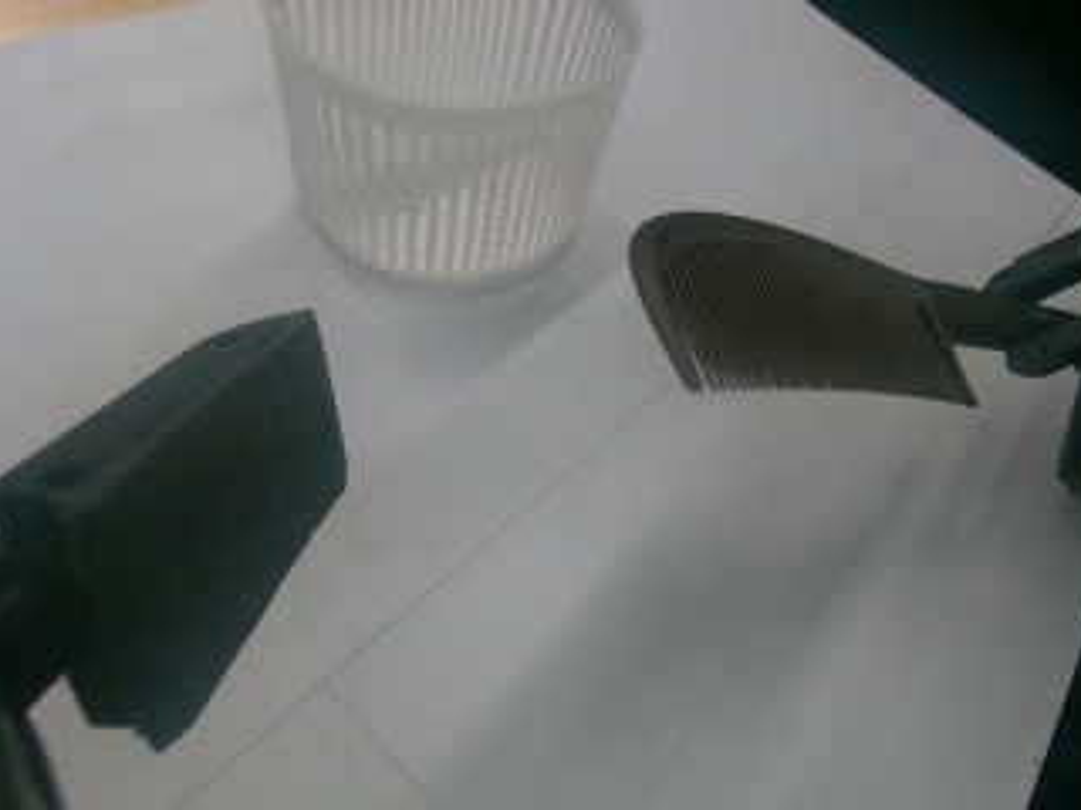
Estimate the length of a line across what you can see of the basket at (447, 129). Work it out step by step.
Actual size ~ 11.5 cm
Edges: (288, 143), (602, 143)
Size in the image = 602 - 288 = 314 px
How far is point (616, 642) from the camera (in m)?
0.245
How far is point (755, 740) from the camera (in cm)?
24.1
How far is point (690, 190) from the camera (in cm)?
39.0
